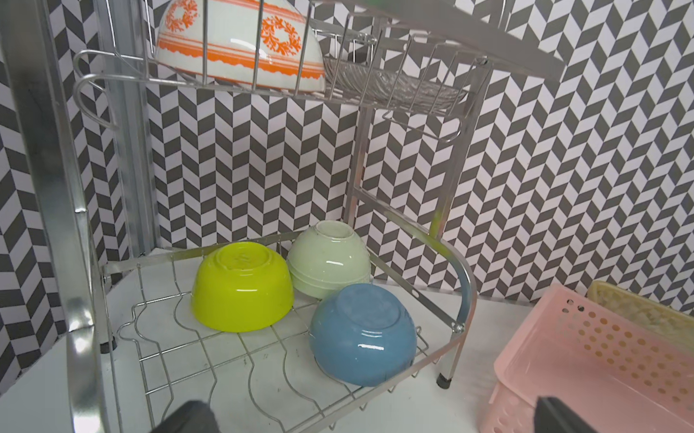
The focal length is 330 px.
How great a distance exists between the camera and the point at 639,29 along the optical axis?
446mm

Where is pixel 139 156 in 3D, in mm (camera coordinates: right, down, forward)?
(-315, -85, 484)

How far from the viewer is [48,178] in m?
0.145

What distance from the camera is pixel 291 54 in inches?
8.20

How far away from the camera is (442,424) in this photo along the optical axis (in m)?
0.363

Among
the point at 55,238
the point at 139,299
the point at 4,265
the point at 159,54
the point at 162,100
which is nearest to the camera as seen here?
the point at 55,238

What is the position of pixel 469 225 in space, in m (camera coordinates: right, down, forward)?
(0.212, 0.014, 0.576)

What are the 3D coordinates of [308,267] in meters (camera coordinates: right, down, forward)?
(-0.048, 0.060, 0.411)

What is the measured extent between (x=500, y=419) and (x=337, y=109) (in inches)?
16.34

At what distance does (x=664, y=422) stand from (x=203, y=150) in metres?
0.713

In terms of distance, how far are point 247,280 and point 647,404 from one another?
53.0cm

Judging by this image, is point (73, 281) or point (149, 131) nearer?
point (73, 281)

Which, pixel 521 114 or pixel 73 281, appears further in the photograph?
pixel 521 114

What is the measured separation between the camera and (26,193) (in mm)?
344

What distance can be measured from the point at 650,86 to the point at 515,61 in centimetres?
43.4

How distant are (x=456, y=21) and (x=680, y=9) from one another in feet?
1.628

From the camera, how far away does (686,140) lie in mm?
518

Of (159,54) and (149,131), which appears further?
(149,131)

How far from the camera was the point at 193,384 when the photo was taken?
13.65 inches

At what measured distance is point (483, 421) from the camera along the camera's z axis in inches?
14.08

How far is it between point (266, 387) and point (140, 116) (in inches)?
15.53

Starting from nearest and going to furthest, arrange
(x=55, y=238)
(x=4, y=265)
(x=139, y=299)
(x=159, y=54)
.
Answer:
1. (x=55, y=238)
2. (x=159, y=54)
3. (x=4, y=265)
4. (x=139, y=299)

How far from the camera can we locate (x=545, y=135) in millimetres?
514
